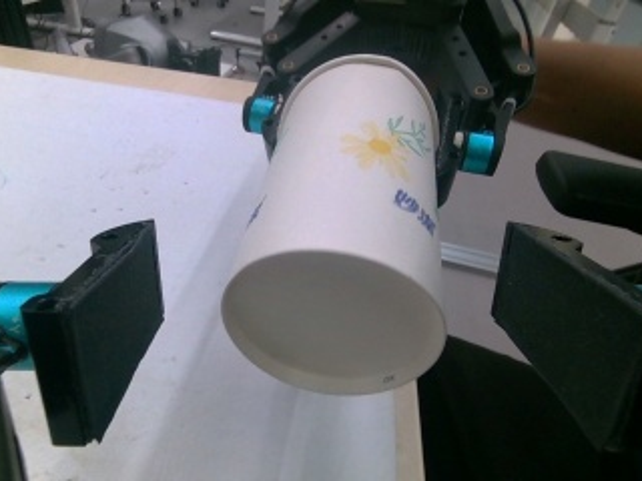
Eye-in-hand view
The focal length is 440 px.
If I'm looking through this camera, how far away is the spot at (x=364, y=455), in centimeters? I'd estimate 21.1 cm.
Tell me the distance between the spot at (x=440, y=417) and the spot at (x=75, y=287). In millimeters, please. Around 324 mm, point to point.
